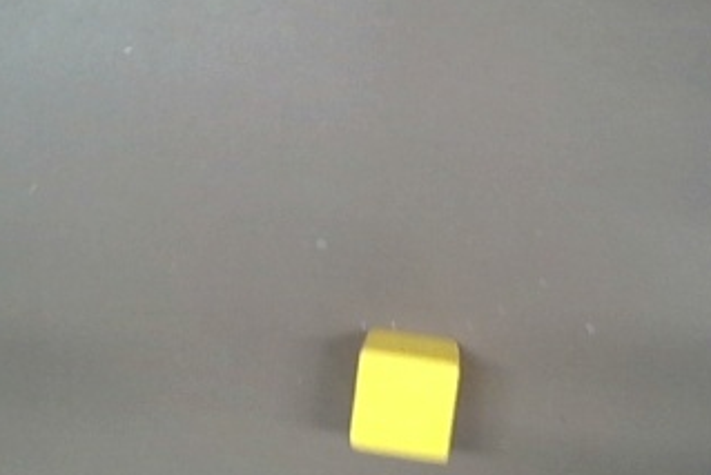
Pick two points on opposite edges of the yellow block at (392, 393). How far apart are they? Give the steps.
True span ~ 5.0 cm
Endpoints: (355, 388), (456, 402)
Span in pixels = sqrt((456 - 355)**2 + (402 - 388)**2) = 102 px
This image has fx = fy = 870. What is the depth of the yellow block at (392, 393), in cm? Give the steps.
Depth = focal length * true span / span in pixels = 870 * 5.0 / 102 = 42.6 cm
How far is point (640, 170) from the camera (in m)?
0.448
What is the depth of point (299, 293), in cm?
47.5
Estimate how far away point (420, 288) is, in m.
0.468
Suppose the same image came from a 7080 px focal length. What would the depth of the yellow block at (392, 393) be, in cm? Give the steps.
Depth = focal length * true span / span in pixels = 7080 * 5.0 / 102 = 347.1 cm
